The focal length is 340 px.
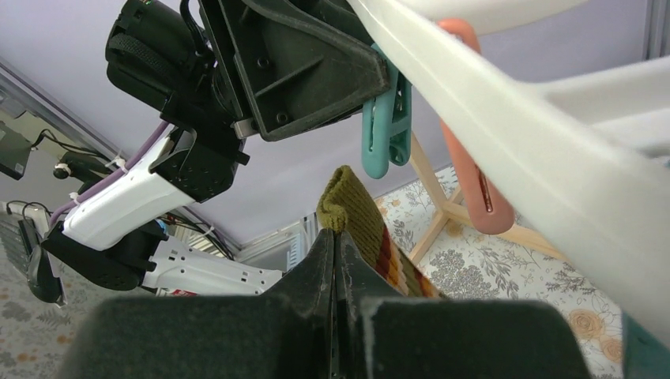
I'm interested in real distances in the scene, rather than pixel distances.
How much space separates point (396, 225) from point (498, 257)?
8.29 inches

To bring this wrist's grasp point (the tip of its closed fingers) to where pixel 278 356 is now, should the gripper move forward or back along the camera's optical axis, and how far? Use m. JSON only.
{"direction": "back", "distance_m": 0.118}

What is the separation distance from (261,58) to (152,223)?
374 mm

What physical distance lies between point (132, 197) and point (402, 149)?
1.008ft

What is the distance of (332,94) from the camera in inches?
6.07

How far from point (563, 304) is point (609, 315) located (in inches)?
1.97

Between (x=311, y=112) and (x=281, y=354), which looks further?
(x=311, y=112)

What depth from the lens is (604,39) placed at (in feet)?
2.083

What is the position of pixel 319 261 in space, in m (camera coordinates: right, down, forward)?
(-0.005, 0.020, 0.101)

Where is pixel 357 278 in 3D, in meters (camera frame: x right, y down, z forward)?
(0.005, 0.022, 0.088)

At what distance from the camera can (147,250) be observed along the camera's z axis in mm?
450

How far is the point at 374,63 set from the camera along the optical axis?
5.14 inches

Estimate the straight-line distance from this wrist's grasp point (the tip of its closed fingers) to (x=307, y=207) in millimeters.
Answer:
712

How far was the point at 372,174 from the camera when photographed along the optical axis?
0.491 feet

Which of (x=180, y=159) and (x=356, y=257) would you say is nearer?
(x=356, y=257)

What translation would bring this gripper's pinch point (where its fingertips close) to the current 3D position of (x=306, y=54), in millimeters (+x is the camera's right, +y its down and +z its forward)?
(-14, -84, 10)

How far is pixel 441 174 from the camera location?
734 mm

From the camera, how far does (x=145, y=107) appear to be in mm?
632

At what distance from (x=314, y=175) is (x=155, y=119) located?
341mm

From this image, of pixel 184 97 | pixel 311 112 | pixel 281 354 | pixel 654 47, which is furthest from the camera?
pixel 654 47

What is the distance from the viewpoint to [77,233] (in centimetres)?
38.3

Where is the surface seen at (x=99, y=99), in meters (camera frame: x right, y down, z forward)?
(-0.433, -0.171, 0.612)

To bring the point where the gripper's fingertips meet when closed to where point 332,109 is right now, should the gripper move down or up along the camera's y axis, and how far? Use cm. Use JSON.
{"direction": "up", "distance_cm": 5.6}

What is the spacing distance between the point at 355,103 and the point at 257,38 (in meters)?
0.073

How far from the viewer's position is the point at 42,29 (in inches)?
20.85

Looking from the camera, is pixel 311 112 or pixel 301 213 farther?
pixel 301 213

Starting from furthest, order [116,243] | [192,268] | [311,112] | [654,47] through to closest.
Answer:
[654,47] → [192,268] → [116,243] → [311,112]
